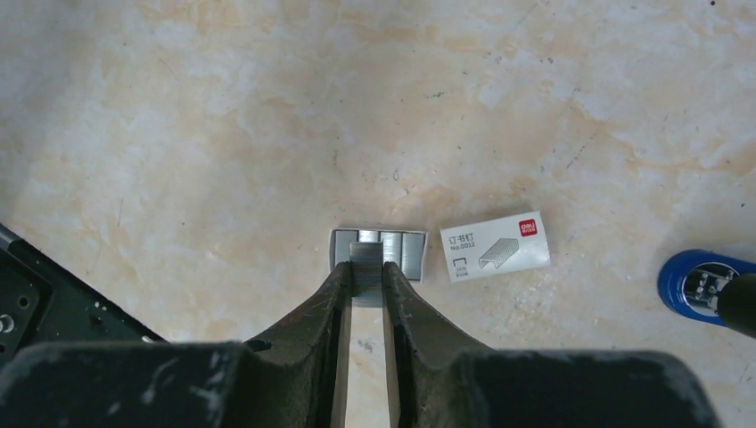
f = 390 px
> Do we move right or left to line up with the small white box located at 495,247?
right
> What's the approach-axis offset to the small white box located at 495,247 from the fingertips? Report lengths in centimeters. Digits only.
4.1
